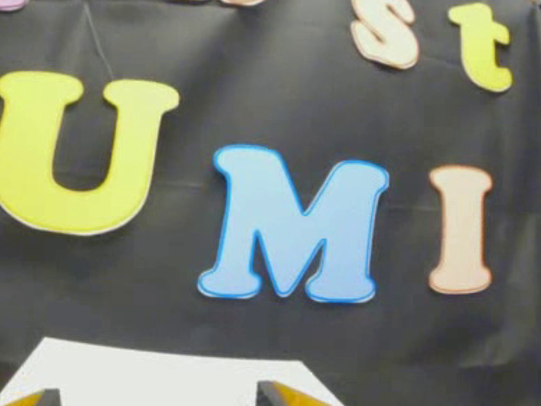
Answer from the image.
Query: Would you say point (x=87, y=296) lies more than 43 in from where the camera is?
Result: Nope
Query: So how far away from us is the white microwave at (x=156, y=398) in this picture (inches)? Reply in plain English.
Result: The range from the camera to the white microwave at (x=156, y=398) is 19.7 in.
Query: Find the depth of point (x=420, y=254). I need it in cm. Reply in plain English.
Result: From where the picture was taken, point (x=420, y=254) is about 93.9 cm away.
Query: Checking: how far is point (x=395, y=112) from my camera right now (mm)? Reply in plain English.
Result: Point (x=395, y=112) has a depth from the camera of 957 mm.
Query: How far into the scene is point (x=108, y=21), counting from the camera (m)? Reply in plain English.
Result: In camera coordinates, point (x=108, y=21) has a depth of 0.811 m.
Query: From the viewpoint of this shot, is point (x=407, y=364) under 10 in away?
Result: Nope
